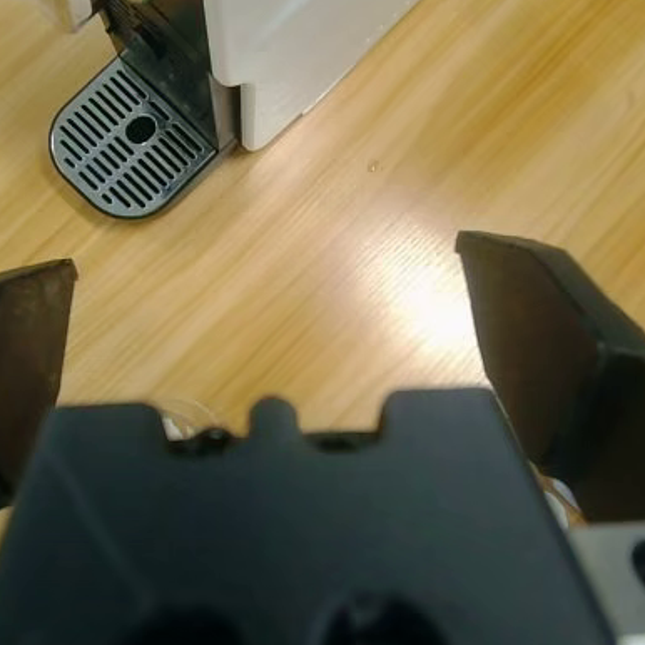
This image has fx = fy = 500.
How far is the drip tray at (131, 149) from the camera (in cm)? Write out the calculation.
Real size ≈ 8.3 cm
Edges: (73, 98), (176, 193)
Size in the image = √((176 - 73)² + (193 - 98)²) = 140 px
Distance from the camera = focal length · real size / size in the image = 500 · 8.3 / 140 = 29.6 cm
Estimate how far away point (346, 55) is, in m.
0.30
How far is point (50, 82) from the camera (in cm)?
31.9
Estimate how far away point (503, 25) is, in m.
0.34
